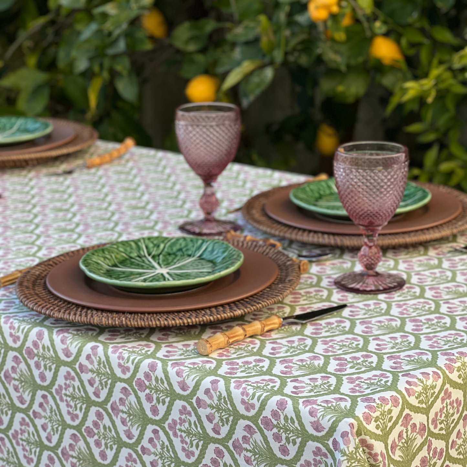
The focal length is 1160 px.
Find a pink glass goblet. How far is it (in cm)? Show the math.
Pixel: (370, 205)
Opposite edges: (369, 292), (370, 141)
Span in the image = √((370 − 369)² + (292 − 141)²) = 151 px
Real span ≈ 17.6 cm
Depth = focal length × real span ÷ span in the image = 1160 × 17.6 ÷ 151 = 135.2 cm
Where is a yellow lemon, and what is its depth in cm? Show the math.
Pixel: (387, 51)
Opposite edges: (371, 40), (403, 61)
Span in the image = √((403 − 371)² + (61 − 40)²) = 38 px
Real span ≈ 8.7 cm
Depth = focal length × real span ÷ span in the image = 1160 × 8.7 ÷ 38 = 265.6 cm
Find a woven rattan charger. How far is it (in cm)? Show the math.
Pixel: (84, 314)
Opposite edges: (23, 302), (296, 284)
Span in the image = √((296 − 23)² + (302 − 284)²) = 274 px
Real span ≈ 30.5 cm
Depth = focal length × real span ÷ span in the image = 1160 × 30.5 ÷ 274 = 129.1 cm
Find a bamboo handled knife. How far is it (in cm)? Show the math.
Pixel: (259, 328)
Opposite edges: (196, 346), (346, 304)
Span in the image = √((346 − 196)² + (346 − 304)²) = 156 px
Real span ≈ 16.8 cm
Depth = focal length × real span ÷ span in the image = 1160 × 16.8 ÷ 156 = 124.9 cm
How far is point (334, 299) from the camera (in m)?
1.362
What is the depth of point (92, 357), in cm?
125.5
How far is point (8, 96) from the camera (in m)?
3.749
